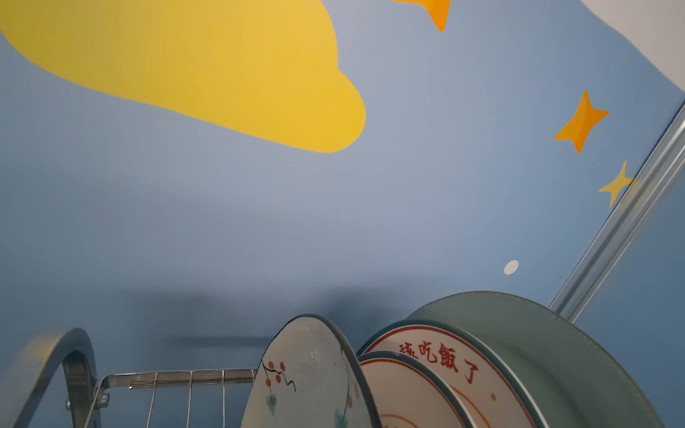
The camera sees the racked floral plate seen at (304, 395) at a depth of 16 centimetres.
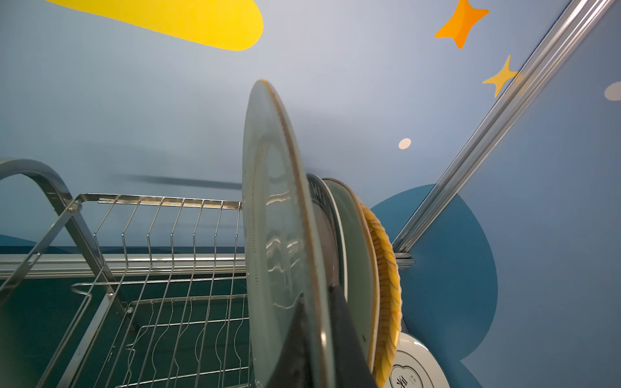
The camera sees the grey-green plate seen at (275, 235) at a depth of 15 centimetres.
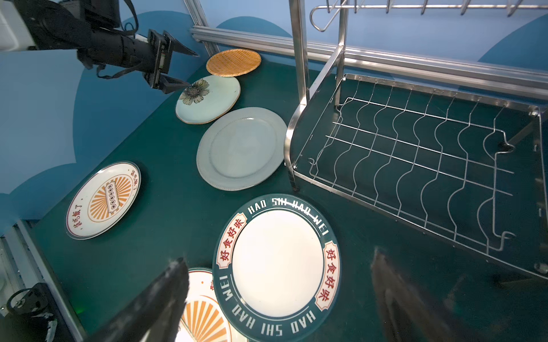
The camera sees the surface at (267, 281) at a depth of 30 centimetres.
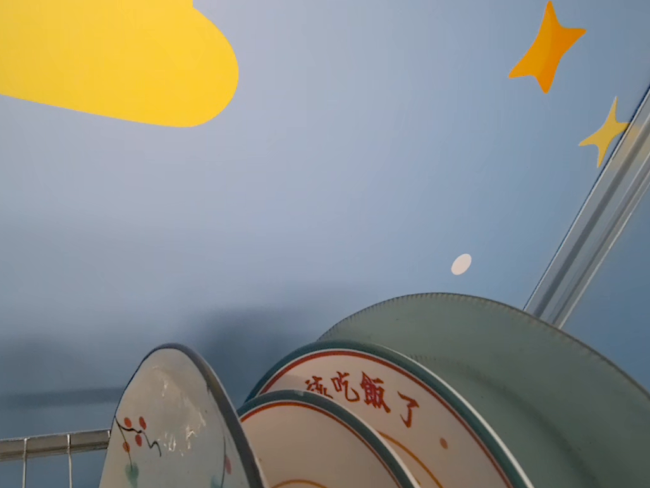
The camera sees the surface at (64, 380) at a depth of 31 centimetres.
